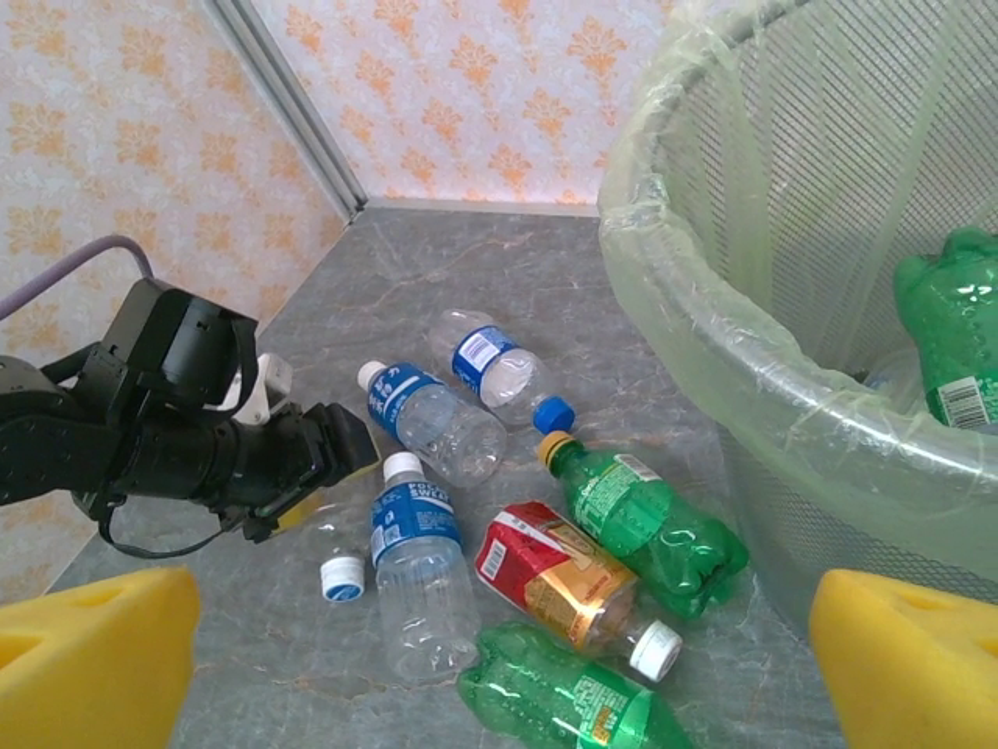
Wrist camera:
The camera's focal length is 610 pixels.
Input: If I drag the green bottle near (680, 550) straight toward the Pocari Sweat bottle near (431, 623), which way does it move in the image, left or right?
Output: left
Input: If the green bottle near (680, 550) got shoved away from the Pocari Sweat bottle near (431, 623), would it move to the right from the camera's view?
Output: yes
